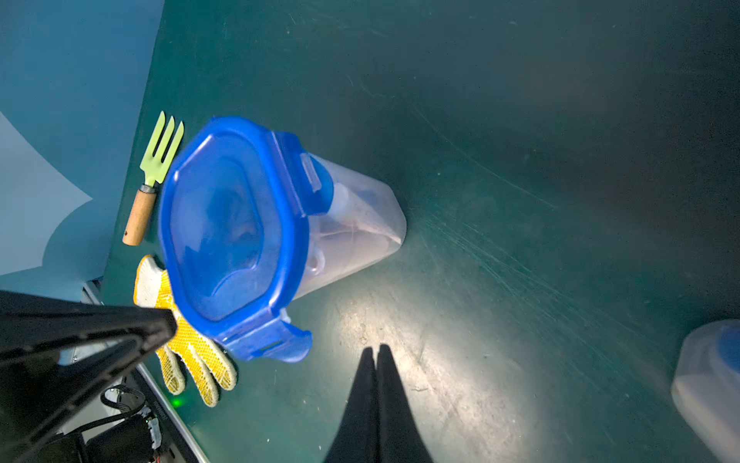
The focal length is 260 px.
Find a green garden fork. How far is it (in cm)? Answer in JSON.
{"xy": [155, 166], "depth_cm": 39.5}
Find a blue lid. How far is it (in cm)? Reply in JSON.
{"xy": [245, 188], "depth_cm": 11.1}
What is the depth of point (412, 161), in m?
0.22
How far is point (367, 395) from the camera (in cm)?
7.1
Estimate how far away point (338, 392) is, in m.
0.25
